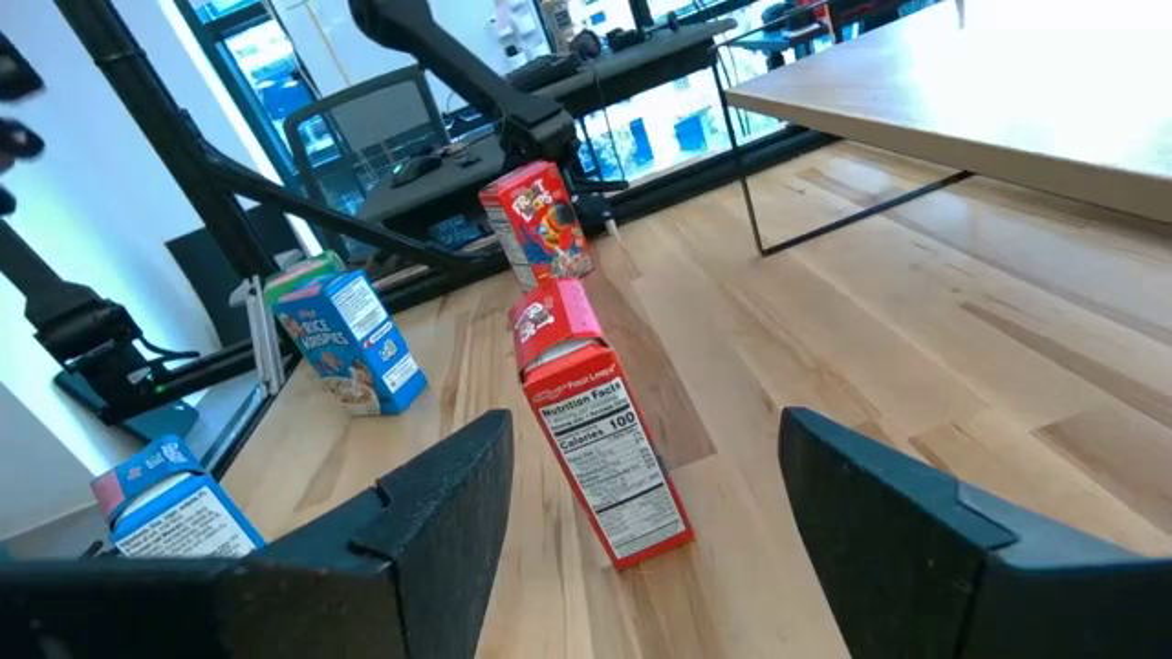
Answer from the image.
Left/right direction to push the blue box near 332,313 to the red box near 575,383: right.
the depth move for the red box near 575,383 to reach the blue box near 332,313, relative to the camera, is farther
